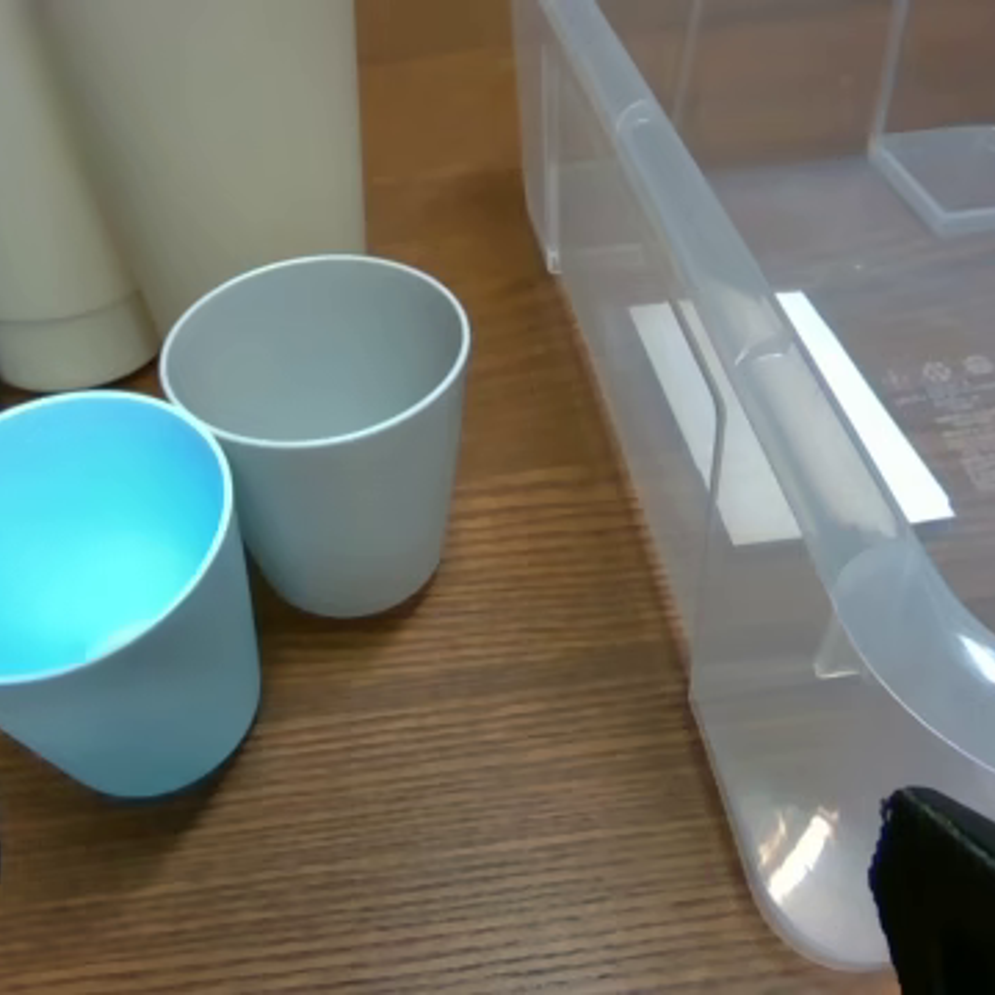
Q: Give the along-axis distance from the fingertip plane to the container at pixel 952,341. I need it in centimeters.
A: The forward distance from the fingertips along the tool axis to the container at pixel 952,341 is 25.7 centimeters.
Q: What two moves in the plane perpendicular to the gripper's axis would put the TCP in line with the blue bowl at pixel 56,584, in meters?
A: The alignment correction needed for the blue bowl at pixel 56,584 in gripper coordinates is 0.099 meters left and 0.049 meters down.
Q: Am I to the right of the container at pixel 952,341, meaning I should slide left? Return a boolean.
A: False
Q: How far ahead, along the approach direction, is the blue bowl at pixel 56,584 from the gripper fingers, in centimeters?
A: The gripper's remaining advance to be level with the blue bowl at pixel 56,584 is 12.7 centimeters.
